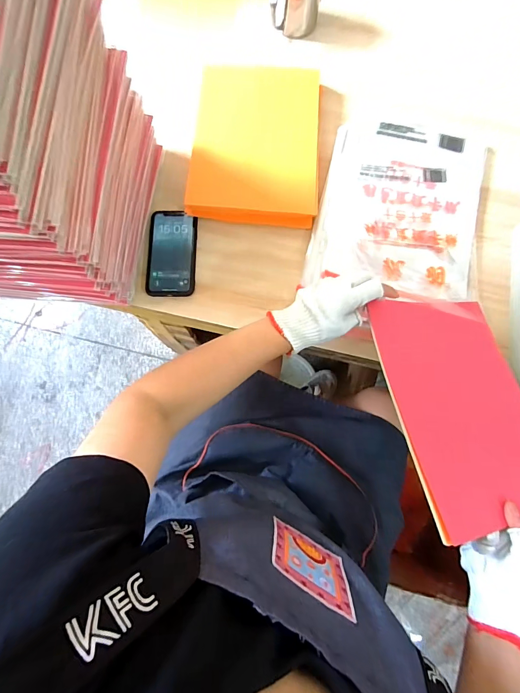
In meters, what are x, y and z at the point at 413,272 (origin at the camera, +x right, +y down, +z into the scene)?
(0.254, -0.122, 0.582)

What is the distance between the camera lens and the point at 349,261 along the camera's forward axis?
21.93 inches

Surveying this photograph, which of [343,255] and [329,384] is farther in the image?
[329,384]

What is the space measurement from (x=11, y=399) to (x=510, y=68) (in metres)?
1.695

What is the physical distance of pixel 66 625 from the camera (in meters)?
0.161

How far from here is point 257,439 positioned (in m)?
0.562

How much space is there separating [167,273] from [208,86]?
14.11 inches

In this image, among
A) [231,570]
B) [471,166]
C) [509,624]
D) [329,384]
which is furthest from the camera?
[329,384]

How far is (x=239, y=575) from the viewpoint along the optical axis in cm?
24.6

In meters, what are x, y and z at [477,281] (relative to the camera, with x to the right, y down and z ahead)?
(0.350, -0.105, 0.567)

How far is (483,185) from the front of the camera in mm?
614

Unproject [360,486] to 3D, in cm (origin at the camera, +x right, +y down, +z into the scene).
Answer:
(15.7, 21.8, 55.2)

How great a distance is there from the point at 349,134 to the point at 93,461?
0.642 meters

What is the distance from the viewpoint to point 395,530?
0.550 meters

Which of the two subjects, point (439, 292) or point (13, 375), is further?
point (13, 375)

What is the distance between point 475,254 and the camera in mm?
580

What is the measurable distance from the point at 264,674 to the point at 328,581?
124 mm

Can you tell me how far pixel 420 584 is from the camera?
30.63 inches

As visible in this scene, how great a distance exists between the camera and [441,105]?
2.071 feet

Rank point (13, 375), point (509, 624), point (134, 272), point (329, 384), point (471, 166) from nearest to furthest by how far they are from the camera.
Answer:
1. point (509, 624)
2. point (134, 272)
3. point (471, 166)
4. point (329, 384)
5. point (13, 375)

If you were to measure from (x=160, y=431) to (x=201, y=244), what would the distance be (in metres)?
0.343

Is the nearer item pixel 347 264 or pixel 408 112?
pixel 347 264

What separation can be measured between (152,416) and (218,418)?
244mm
